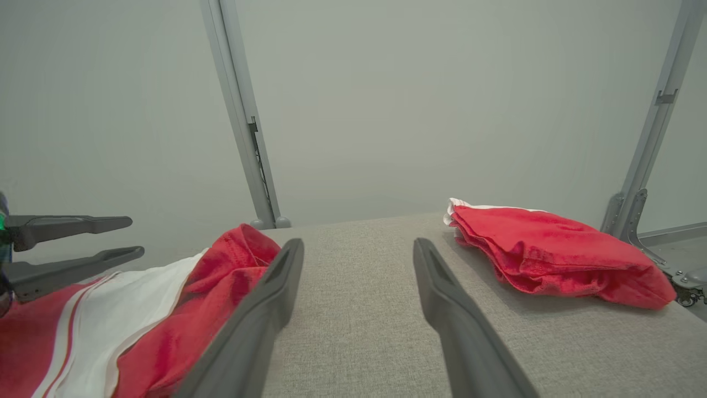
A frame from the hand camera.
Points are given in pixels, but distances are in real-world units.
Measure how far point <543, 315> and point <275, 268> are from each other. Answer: 236 mm
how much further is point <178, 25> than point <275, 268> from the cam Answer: 464 mm
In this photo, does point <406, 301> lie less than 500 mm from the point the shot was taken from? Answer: yes
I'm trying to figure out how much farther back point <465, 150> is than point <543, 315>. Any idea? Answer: 463 mm
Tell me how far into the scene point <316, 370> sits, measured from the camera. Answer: 190 mm
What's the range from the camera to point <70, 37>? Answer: 540 mm
